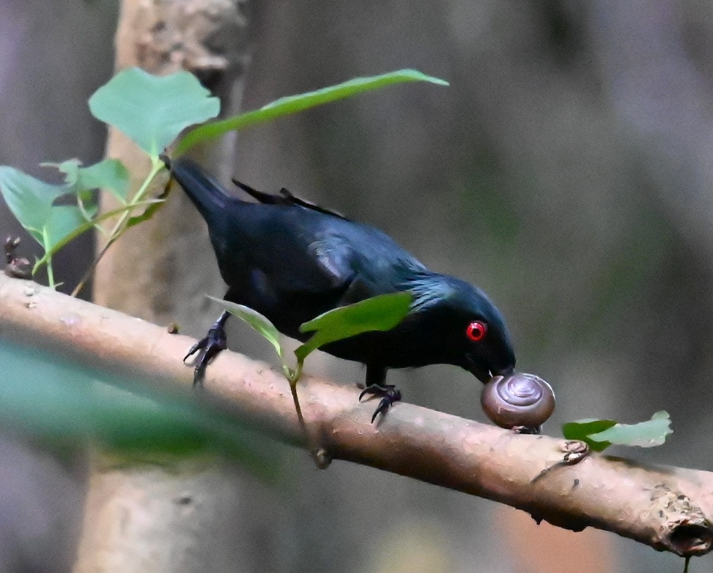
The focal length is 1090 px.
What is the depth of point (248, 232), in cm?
65.1
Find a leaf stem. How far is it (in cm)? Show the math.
Position in the image: (120, 222)
Edge pixels: (75, 295), (160, 160)
Span in pixels = √((160 − 75)² + (295 − 160)²) = 160 px
Physical span ≈ 9.1 cm
Distance from the camera = focal length × physical span / span in pixels = 1090 × 9.1 / 160 = 62.0 cm
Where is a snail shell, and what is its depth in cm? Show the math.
Position in the image: (517, 401)
Edge pixels: (480, 398), (554, 402)
Span in pixels = √((554 − 480)² + (402 − 398)²) = 74 px
Physical span ≈ 3.4 cm
Distance from the camera = focal length × physical span / span in pixels = 1090 × 3.4 / 74 = 50.1 cm
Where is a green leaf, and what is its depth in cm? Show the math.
Position in the image: (299, 105)
Edge pixels: (177, 144), (447, 82)
Span in pixels = √((447 − 177)² + (144 − 82)²) = 277 px
Physical span ≈ 13.4 cm
Distance from the camera = focal length × physical span / span in pixels = 1090 × 13.4 / 277 = 52.7 cm
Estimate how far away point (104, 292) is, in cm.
79.4
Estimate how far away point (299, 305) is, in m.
0.624
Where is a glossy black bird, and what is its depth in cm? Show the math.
Position in the image: (339, 273)
Edge pixels: (171, 170), (513, 364)
Span in pixels = √((513 − 171)² + (364 − 170)²) = 393 px
Physical span ≈ 22.3 cm
Distance from the camera = focal length × physical span / span in pixels = 1090 × 22.3 / 393 = 61.8 cm
